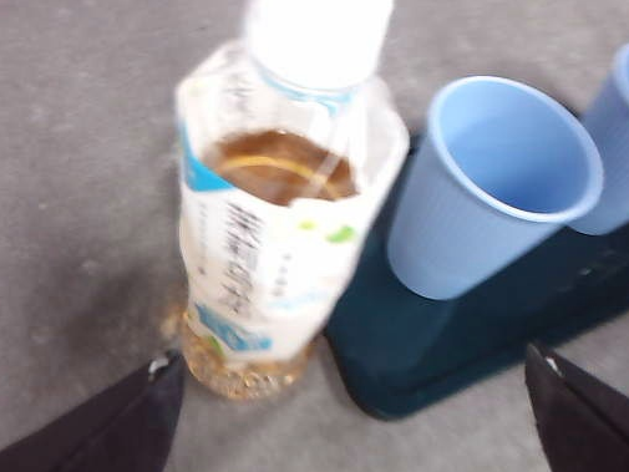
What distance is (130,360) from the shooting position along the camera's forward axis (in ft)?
0.93

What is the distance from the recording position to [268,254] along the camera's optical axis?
160mm

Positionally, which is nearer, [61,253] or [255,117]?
[255,117]

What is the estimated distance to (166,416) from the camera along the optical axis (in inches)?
4.49

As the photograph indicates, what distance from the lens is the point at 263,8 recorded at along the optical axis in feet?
0.40

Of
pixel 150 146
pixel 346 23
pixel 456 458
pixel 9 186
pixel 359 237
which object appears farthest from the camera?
pixel 150 146

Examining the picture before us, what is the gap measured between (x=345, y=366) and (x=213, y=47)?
0.24 meters

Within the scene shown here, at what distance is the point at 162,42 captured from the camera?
393 mm

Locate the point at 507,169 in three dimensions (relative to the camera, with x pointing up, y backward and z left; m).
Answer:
(0.036, -0.300, -0.105)

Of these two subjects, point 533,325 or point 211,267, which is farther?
point 533,325

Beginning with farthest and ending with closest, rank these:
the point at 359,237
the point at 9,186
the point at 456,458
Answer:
1. the point at 9,186
2. the point at 456,458
3. the point at 359,237

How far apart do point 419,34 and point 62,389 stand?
1.178ft

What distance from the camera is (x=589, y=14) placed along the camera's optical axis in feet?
1.71

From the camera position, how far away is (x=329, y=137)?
14.3 cm

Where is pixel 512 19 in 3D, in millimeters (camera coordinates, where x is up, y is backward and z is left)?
(193, -491, -176)

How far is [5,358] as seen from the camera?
0.27 m

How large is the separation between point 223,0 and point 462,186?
0.28 metres

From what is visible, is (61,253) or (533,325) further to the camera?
(533,325)

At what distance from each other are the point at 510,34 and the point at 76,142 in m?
0.36

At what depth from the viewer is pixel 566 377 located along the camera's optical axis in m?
0.10

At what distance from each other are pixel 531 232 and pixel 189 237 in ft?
0.49

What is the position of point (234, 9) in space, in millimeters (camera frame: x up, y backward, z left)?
(169, -425, 59)
